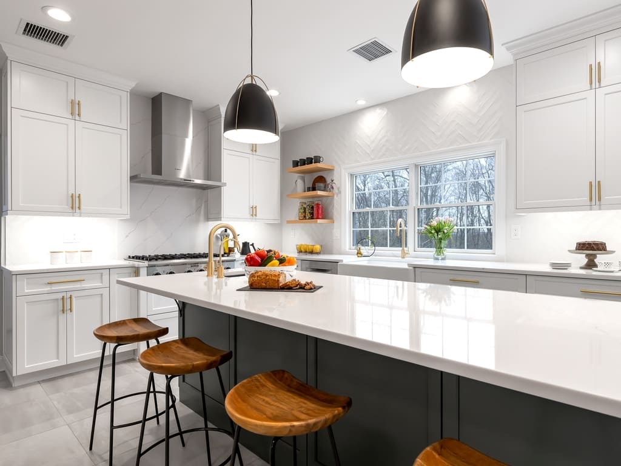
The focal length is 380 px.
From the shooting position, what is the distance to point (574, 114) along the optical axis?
2.76 meters

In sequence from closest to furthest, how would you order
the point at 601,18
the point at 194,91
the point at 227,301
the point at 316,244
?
1. the point at 227,301
2. the point at 601,18
3. the point at 194,91
4. the point at 316,244

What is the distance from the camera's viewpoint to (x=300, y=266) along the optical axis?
4523 mm

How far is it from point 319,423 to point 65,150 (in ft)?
11.2

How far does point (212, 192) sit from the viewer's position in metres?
4.71

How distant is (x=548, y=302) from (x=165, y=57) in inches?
132

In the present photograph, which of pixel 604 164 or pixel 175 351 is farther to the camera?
pixel 604 164

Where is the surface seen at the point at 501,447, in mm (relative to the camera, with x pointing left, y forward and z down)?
(-559, 1104, 629)

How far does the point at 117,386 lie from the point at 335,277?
6.61 ft

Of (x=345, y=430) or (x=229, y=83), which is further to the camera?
(x=229, y=83)

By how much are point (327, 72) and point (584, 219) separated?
8.32 feet

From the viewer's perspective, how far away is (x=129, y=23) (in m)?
2.74

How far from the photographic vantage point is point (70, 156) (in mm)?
3371

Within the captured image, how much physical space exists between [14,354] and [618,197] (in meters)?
4.60

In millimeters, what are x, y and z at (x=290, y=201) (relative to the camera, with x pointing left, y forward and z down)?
(284, 5430, -450)

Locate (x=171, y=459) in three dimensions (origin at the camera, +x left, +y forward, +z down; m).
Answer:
(0.75, 2.02, 1.21)

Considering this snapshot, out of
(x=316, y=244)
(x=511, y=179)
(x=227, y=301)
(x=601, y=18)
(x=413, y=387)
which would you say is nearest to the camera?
(x=413, y=387)

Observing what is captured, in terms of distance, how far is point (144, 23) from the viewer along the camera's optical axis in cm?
274

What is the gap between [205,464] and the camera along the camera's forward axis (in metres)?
1.98

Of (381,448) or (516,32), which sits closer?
(381,448)

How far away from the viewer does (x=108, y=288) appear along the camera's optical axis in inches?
135

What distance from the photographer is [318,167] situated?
189 inches

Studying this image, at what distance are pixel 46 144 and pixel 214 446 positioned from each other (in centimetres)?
284
